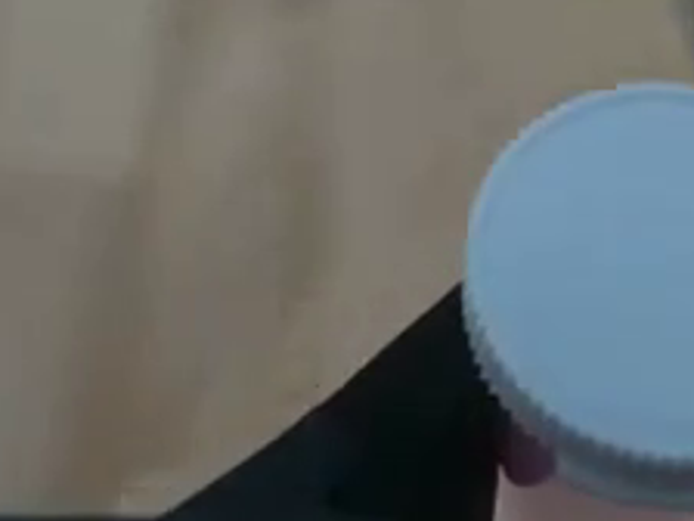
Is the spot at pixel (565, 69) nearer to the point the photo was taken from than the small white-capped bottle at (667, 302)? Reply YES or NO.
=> NO.
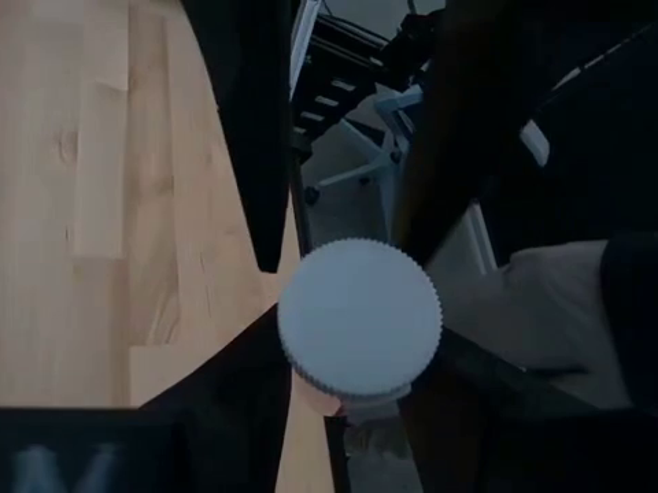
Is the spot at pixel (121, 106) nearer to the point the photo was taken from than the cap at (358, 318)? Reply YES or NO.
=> NO.
